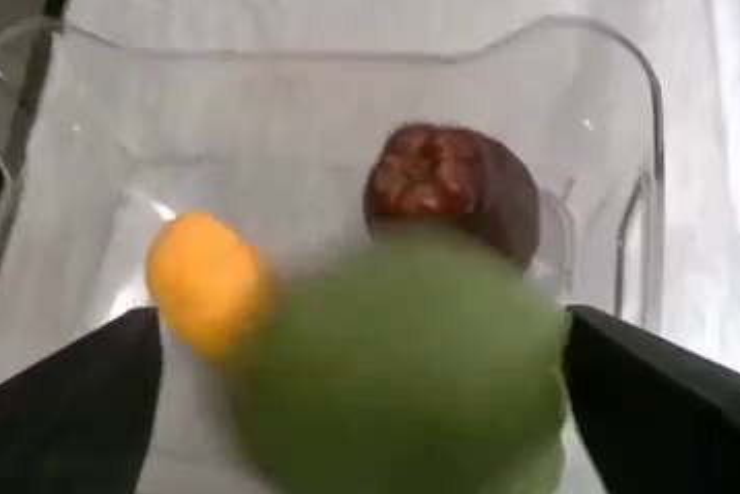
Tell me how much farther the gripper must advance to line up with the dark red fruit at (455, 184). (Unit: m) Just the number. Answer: 0.14
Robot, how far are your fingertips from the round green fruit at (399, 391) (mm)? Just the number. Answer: 9
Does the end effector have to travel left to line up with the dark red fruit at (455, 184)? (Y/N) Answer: N
